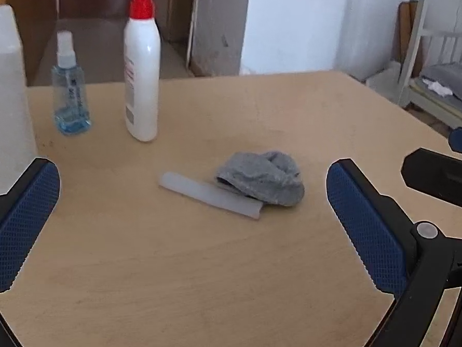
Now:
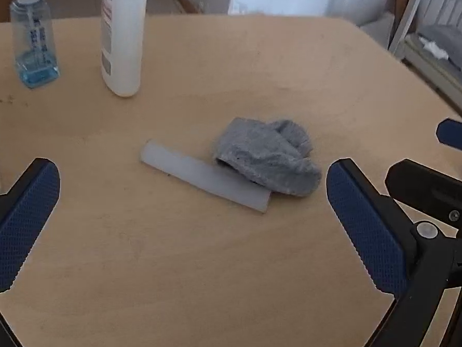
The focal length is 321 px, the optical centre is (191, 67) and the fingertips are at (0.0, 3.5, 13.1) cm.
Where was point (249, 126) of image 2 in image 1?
[244, 157]
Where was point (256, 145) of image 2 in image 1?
[249, 168]
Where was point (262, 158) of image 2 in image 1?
[254, 177]
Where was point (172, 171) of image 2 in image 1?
[184, 191]
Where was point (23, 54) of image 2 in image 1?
[61, 109]
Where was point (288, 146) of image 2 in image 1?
[277, 170]
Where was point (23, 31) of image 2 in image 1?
[62, 90]
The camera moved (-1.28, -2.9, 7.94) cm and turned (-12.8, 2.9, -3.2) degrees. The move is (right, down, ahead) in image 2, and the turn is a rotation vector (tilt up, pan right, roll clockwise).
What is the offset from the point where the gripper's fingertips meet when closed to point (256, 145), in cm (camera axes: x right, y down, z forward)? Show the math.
Same point in image 1: (249, 168)
Lens distortion: too large to triangulate
Depth ≈ 25.1 cm
Right of the camera ≈ 5.2 cm
Down from the camera ≈ 6.3 cm
Offset = (right, down, depth) - fingertips = (5.2, 6.3, 25.1) - (0.0, 3.5, 13.1) = (5.2, 2.8, 12.0) cm
Between the fingers? no
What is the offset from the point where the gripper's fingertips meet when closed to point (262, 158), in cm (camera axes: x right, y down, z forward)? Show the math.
Same point in image 1: (254, 177)
Lens distortion: small
Corrected for the turn = (254, 177) rotated by (12.8, -2.9, 3.2) degrees = (231, 104)
Disparity in y = 104 - 158 = -54 px
Pixels from centre = 104 - 67 = 37 px
Depth = (focal length × move down - pixels from centre × move ahead) / disparity = (321 × (-2.9) - 37 × 7.94) / (-54) = (-930.9 - 293.78) / (-54) = -1224.68 / (-54) = 22.7 cm
Right of the camera ≈ 5.2 cm
Down from the camera ≈ 6.7 cm
Offset = (right, down, depth) - fingertips = (5.2, 6.7, 22.7) - (0.0, 3.5, 13.1) = (5.2, 3.2, 9.6) cm
Between the fingers? no
